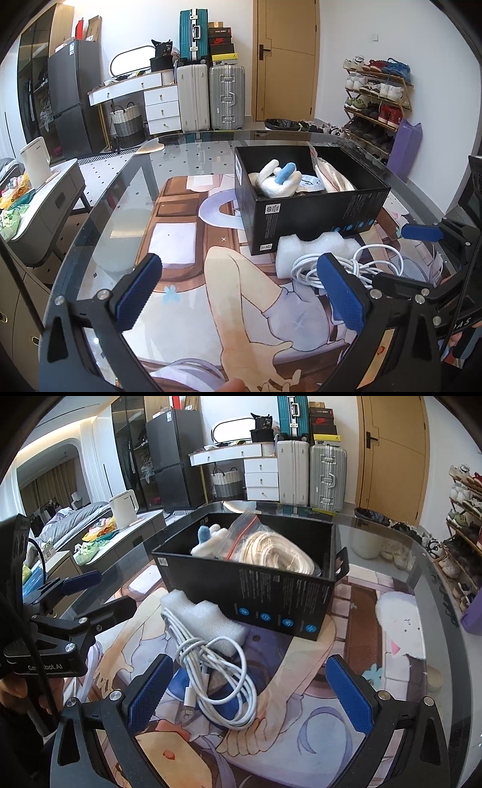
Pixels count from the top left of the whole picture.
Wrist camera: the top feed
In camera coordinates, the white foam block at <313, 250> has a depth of 15cm.
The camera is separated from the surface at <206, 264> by 18cm.
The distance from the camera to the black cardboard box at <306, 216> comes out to 16cm.
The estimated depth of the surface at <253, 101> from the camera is 212cm.
